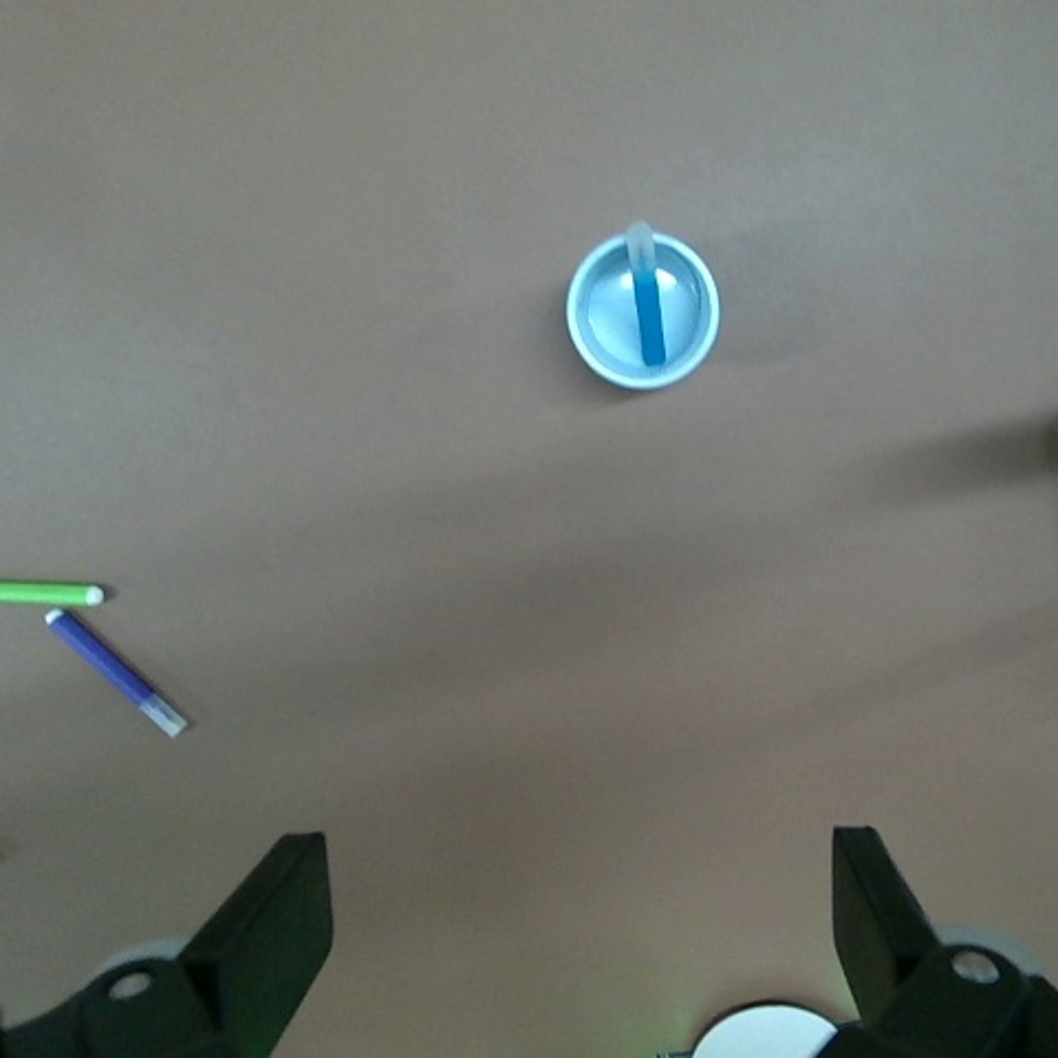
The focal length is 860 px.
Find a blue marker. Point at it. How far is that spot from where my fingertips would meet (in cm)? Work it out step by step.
Where the fingertips would meet: pixel (581, 843), depth ≈ 16.4 cm
Blue marker: pixel (67, 627), depth ≈ 65.0 cm
Ahead = object depth - fingertip depth = 65.0 - 16.4 = 48.6 cm
Right of the fingertips ≈ -42.8 cm
Down from the fingertips ≈ 1.3 cm
Distance = sqrt(ahead^2 + right^2 + down^2) = sqrt(48.6^2 + (-42.8)^2 + 1.3^2) = 64.8 cm
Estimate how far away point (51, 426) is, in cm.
62.7
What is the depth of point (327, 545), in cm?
64.3
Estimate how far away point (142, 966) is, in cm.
10.6
